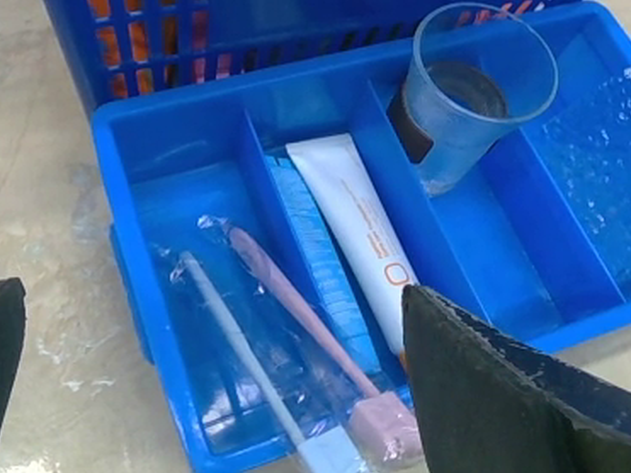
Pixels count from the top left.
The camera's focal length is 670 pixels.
Q1. Work out how far the blue rectangular divided plastic bin at (x=143, y=142) is from the spot at pixel (x=257, y=188). Roughly is fine. It may not be in the frame, in which case answer "not visible".
A1. roughly 7cm

Q2. What is the depth value of the white flat toothpaste tube? Roughly is fine. It may not be in the frame, in which case answer "not visible".
A2. roughly 41cm

